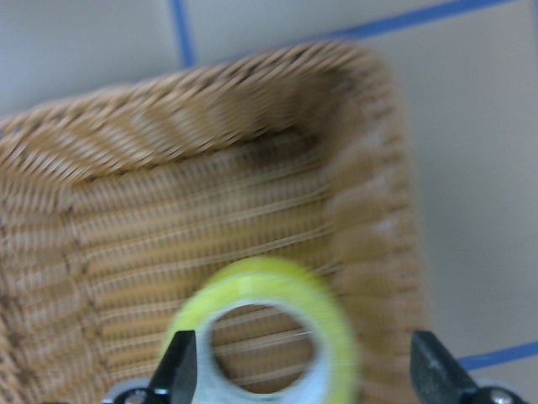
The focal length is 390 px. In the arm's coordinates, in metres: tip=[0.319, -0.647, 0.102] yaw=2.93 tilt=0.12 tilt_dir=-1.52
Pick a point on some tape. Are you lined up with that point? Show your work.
Tape: at (277, 282)
Spot straight below the gripper: (297, 309)
Error right in the image ≈ -0.011 m
Error up in the image ≈ 0.015 m
Image right, in the arm's axes = (cos(yaw), sin(yaw)) = (cos(2.93), sin(2.93)) = (-0.978, 0.210)
Image up, in the arm's axes = (-sin(yaw), cos(yaw)) = (-0.210, -0.978)
Move = error right · image right + error up · image up = -0.011 · (-0.978, 0.210) + 0.015 · (-0.210, -0.978) = (0.008, -0.017) m
Target = tip + move = (0.319, -0.647) + (0.008, -0.017) = (0.327, -0.664) m
Distance to move = √(0.008² + (-0.017)²) = 0.019 m
Lined up (within 0.02 m)? 0.019 < 0.02, so yes
